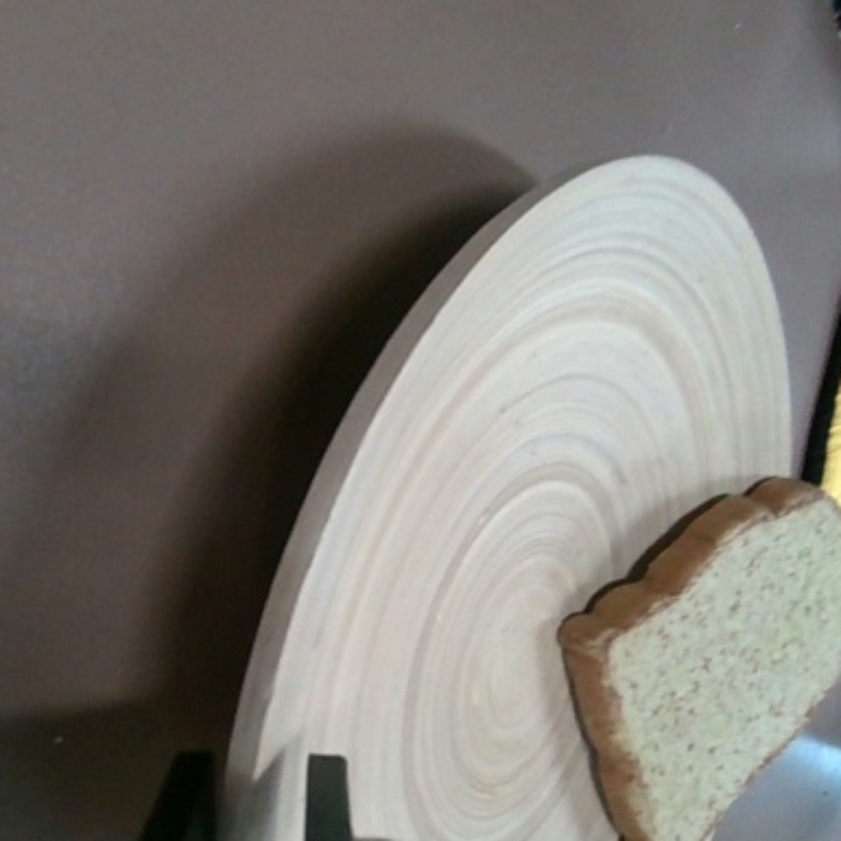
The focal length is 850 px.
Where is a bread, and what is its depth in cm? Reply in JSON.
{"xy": [721, 662], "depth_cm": 32.0}
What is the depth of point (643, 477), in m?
0.303
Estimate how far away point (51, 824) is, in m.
0.168
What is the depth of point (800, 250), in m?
0.465
